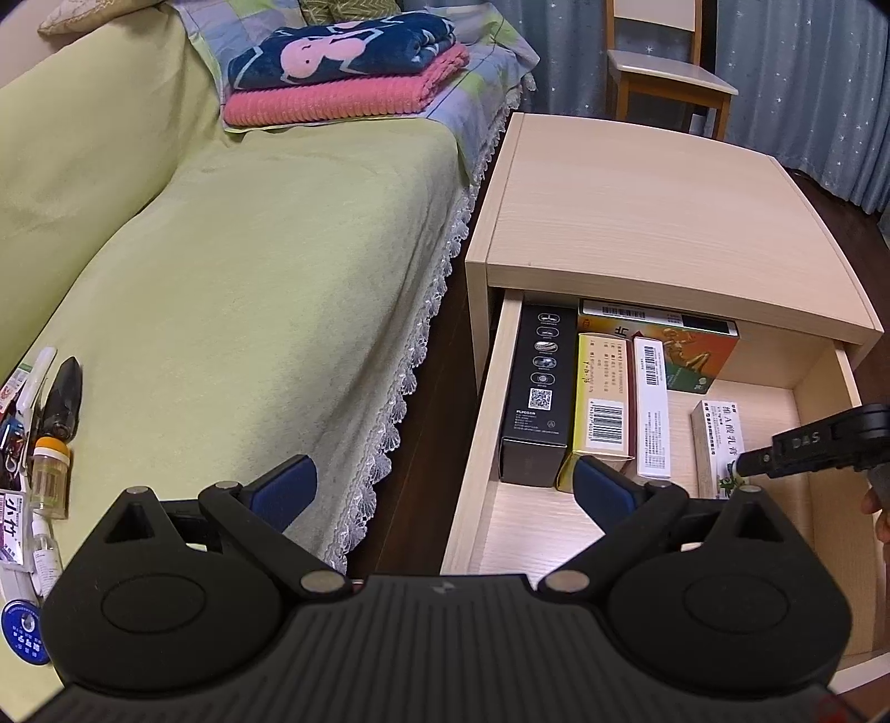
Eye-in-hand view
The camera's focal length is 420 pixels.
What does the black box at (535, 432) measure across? Around 4.6 centimeters.
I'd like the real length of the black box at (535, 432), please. Around 14.5 centimeters.
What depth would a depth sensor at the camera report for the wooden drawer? Around 32.5 centimeters.
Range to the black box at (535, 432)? Around 27.1 centimeters.
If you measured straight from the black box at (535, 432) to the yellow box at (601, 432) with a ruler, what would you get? Around 4.6 centimeters.
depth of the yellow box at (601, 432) Around 26.9 centimeters.
